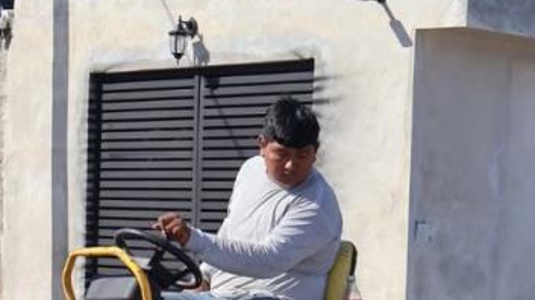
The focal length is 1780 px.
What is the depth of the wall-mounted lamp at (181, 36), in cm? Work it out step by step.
Edge pixels: (194, 18), (171, 55)
Physical span ≈ 36.0 cm
Apparent span = √((194 − 171)² + (55 − 18)²) = 44 px
Distance from the camera = focal length × physical span / apparent span = 1780 × 36.0 / 44 = 1456.4 cm
